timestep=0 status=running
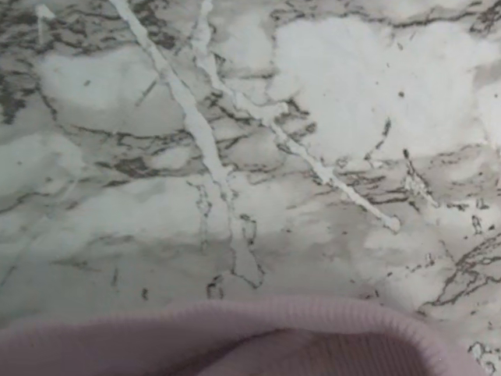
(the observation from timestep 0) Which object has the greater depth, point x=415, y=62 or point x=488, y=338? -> Point x=415, y=62.
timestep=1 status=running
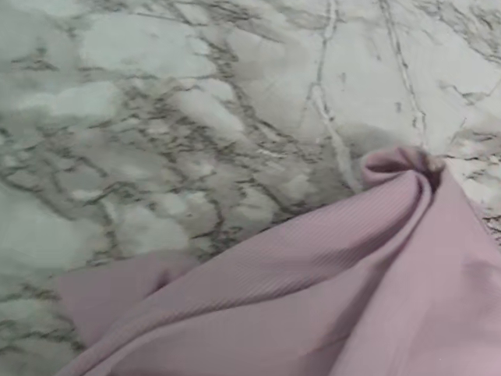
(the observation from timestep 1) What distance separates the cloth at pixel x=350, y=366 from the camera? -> 18.1 centimetres.
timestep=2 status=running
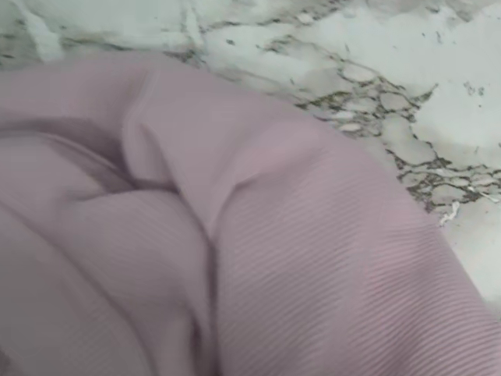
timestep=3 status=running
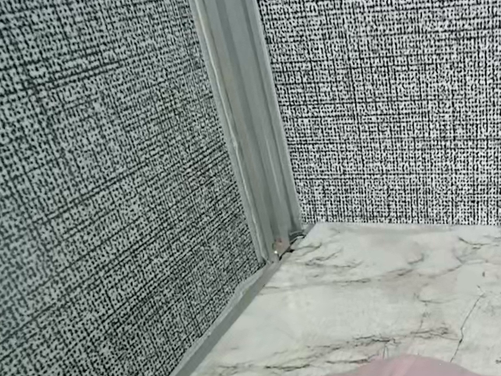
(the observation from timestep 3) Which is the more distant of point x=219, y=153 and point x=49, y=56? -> Point x=219, y=153.
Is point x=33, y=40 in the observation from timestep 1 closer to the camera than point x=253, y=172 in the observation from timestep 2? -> Nope.
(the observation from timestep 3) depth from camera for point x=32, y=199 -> 38.1 centimetres.
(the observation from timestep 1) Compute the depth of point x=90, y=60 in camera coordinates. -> 29.5 centimetres.
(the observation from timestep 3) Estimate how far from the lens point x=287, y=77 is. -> 54.5 centimetres.
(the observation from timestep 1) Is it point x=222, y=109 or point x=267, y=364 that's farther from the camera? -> Point x=222, y=109.
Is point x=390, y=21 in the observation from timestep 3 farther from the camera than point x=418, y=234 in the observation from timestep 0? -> Yep.
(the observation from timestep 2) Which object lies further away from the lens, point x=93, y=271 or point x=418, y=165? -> Point x=418, y=165.
